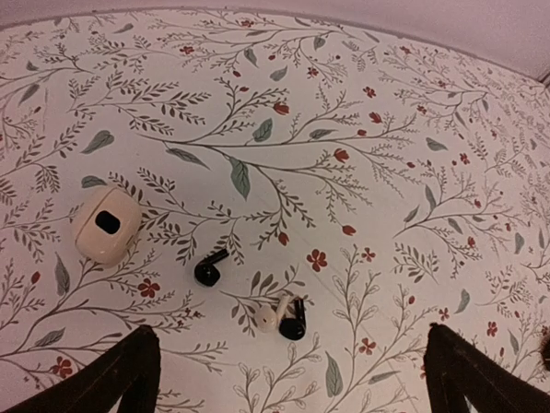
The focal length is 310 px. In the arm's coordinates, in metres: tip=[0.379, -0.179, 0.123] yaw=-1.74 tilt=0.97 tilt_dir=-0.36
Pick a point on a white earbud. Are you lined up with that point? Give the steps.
White earbud: at (267, 318)
Going straight down, the gripper lands at: (246, 344)
Gap right in the image ~ 0.012 m
Gap up in the image ~ 0.018 m
Image right, in the arm's axes = (cos(yaw), sin(yaw)) = (cos(-1.74), sin(-1.74)) = (-0.168, -0.986)
Image up, in the arm's axes = (-sin(yaw), cos(yaw)) = (0.986, -0.168)
Move = gap right * image right + gap up * image up = 0.012 * (-0.168, -0.986) + 0.018 * (0.986, -0.168) = (0.016, -0.015) m
Target = tip + move = (0.379, -0.179) + (0.016, -0.015) = (0.395, -0.194) m
Distance to move = sqrt(0.016**2 + (-0.015)**2) = 0.022 m
Lined up (within 0.02 m)? 0.022 >= 0.02, so no
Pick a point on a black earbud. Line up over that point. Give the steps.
Black earbud: at (207, 275)
Going straight down, the gripper lands at: (246, 344)
Gap right in the image ~ -0.029 m
Gap up in the image ~ 0.047 m
Image right, in the arm's axes = (cos(yaw), sin(yaw)) = (cos(-1.74), sin(-1.74)) = (-0.168, -0.986)
Image up, in the arm's axes = (-sin(yaw), cos(yaw)) = (0.986, -0.168)
Move = gap right * image right + gap up * image up = -0.029 * (-0.168, -0.986) + 0.047 * (0.986, -0.168) = (0.051, 0.021) m
Target = tip + move = (0.379, -0.179) + (0.051, 0.021) = (0.430, -0.158) m
Distance to move = sqrt(0.051**2 + 0.021**2) = 0.055 m
Already lined up (within 0.02 m)? 0.055 >= 0.02, so no
